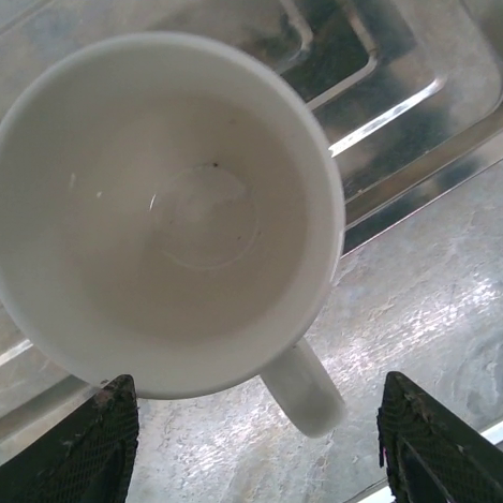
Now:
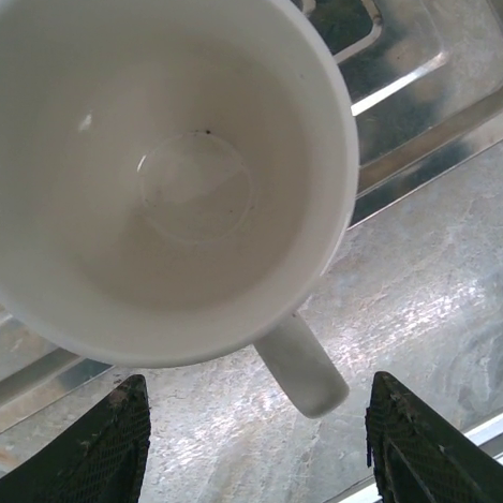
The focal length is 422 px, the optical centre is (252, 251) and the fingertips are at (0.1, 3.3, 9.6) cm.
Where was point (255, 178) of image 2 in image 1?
[263, 204]
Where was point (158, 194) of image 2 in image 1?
[170, 224]
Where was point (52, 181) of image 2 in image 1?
[77, 221]
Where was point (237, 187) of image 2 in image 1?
[247, 212]
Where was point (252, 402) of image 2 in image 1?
[268, 410]
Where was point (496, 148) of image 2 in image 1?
[493, 165]
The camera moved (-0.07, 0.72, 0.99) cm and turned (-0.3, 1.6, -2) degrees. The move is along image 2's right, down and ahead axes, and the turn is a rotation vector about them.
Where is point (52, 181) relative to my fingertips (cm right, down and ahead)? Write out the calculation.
Same point in image 1: (77, 221)
Lens distortion: small
Corrected for the turn = (77, 221) rotated by (0.3, -1.6, 2) degrees = (64, 212)
Shift in y = 212 - 181 = 31 px
Pixels from centre = 212 - 251 = -39 px
Depth = (focal length * move down - pixels from centre * move ahead) / shift = (422 * 0.72 - (-39) * 0.99) / 31 = (303.84 - (-38.61)) / 31 = 342.45 / 31 = 11.0 cm
Right of the camera = (x - centre x) * depth / focal length = (52 - 252) * 11.0 / 422 = -5.2 cm
Down from the camera = (y - centre y) * depth / focal length = (181 - 251) * 11.0 / 422 = -1.8 cm
Offset = (right, down, depth) - fingertips = (-5.2, -1.8, 11.0) - (0.1, 3.3, 9.6) = (-5.3, -5.1, 1.4) cm
Between the fingers? no
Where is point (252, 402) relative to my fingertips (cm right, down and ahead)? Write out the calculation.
Same point in image 1: (268, 410)
Lens distortion: small
Corrected for the turn = (268, 410) rotated by (0.3, -1.6, 2) degrees = (251, 408)
Shift in y = 408 - 402 = 6 px, too small to triangulate
Depth by eye ≈ 18.9 cm
Right of the camera = (x - centre x) * depth / focal length = (252 - 252) * 18.9 / 422 = 0.0 cm
Down from the camera = (y - centre y) * depth / focal length = (402 - 251) * 18.9 / 422 = 6.8 cm
Offset = (right, down, depth) - fingertips = (0.0, 6.8, 18.9) - (0.1, 3.3, 9.6) = (-0.1, 3.5, 9.3) cm
Between the fingers? no
